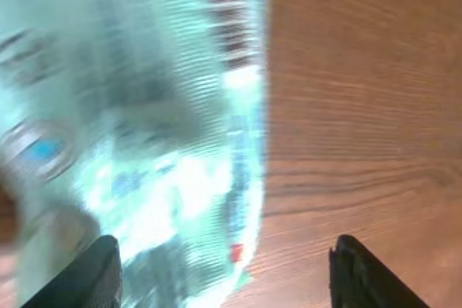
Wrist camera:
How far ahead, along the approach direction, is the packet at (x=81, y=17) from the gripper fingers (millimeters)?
33 millimeters ahead.
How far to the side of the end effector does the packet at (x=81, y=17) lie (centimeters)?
3.3 centimeters left or so.
